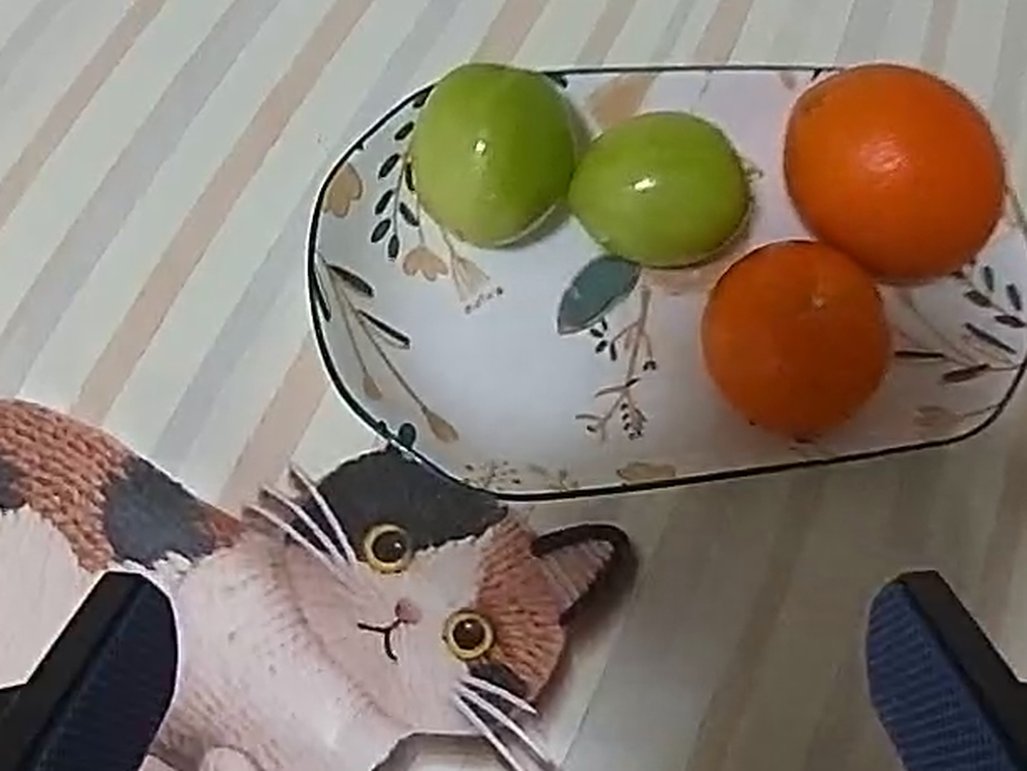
In this frame rotated by 180 degrees, is the smaller green round fruit seen at (661, 188) to the right or left of the big bright orange seen at (894, 166)?
[1] right
[2] left
Answer: 1
Suppose the big bright orange seen at (894, 166) is pushed on its left side, camera view. Does it slide toward the smaller green round fruit seen at (661, 188)?
[1] no
[2] yes
Answer: 1
